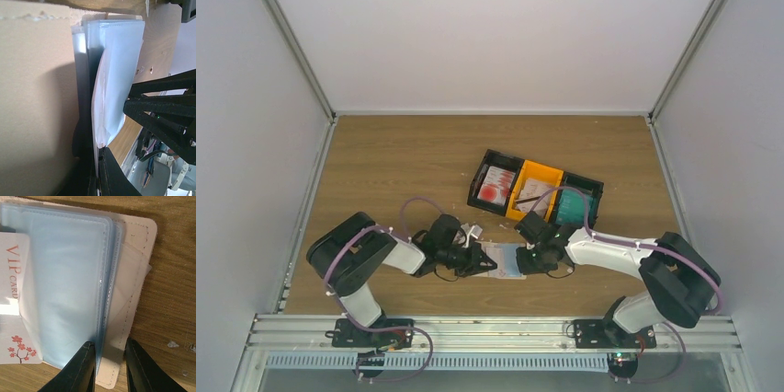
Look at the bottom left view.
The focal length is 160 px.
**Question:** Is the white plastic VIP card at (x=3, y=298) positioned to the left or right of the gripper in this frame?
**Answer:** left

